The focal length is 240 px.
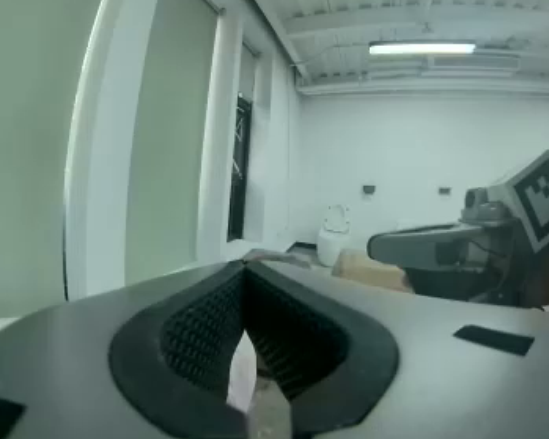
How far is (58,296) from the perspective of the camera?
0.930 meters

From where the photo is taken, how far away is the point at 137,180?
124.9cm

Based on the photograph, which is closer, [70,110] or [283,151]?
[70,110]

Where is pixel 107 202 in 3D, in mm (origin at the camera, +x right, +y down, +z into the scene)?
(-741, -39, 921)

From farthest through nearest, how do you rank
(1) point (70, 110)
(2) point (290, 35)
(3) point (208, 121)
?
(2) point (290, 35)
(3) point (208, 121)
(1) point (70, 110)

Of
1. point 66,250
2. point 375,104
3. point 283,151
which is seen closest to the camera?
point 66,250

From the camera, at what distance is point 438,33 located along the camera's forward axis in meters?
2.090

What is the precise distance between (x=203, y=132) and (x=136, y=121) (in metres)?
0.679

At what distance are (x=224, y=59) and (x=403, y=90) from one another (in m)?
3.274

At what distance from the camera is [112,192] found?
93.1cm

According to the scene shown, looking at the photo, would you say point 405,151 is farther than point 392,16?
Yes

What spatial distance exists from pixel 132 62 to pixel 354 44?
2.985 metres

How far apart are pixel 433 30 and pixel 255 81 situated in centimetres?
208.6

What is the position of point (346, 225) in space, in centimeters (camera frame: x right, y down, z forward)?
(109.5, 11.9, 367.5)

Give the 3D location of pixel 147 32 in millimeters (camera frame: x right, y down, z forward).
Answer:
(-641, -918, 833)

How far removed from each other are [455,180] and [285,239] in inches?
114.73

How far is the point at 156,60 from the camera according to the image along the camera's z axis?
1121 millimetres

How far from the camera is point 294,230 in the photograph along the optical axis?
4.264 meters

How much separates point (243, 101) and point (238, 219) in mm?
1377

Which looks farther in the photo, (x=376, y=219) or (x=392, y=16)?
(x=376, y=219)

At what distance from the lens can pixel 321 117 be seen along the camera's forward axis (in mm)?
3850

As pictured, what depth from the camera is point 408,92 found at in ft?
11.133

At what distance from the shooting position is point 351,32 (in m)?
2.104
